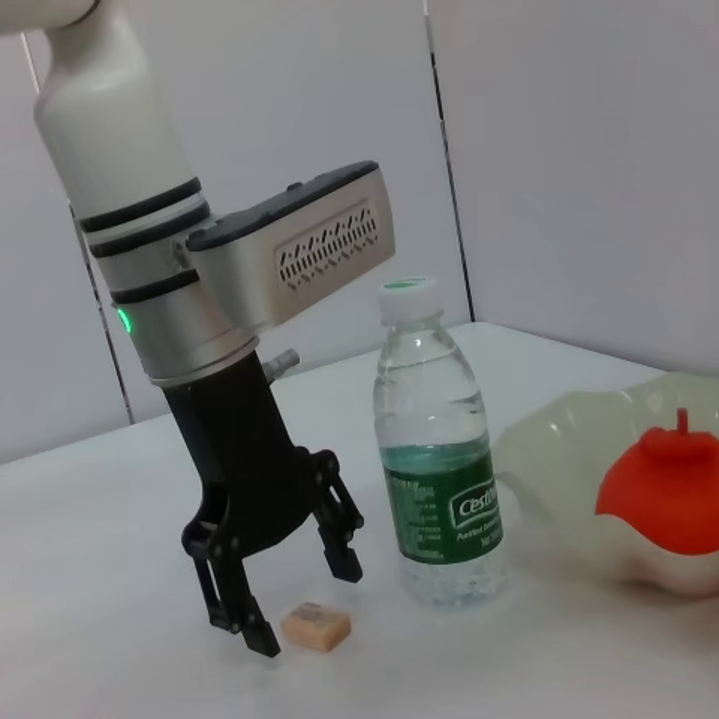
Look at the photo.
If the robot clears objects from right to left in the image, which does it pick first, the small tan eraser block seen at <318, 628> or the bottle seen at <429, 403>? the bottle
With y measured upward from the image's bottom edge, is the y of the small tan eraser block seen at <318, 628> less than the y of the bottle seen at <429, 403>? yes
Suppose a life-size photo of the small tan eraser block seen at <318, 628> is scaled to the real-world size of the bottle seen at <429, 403>. Does it get enlarged? yes
To guard the small tan eraser block seen at <318, 628> against a sideways collision with the bottle seen at <429, 403>, on which side of the small tan eraser block seen at <318, 628> should a bumper go, left or right? right
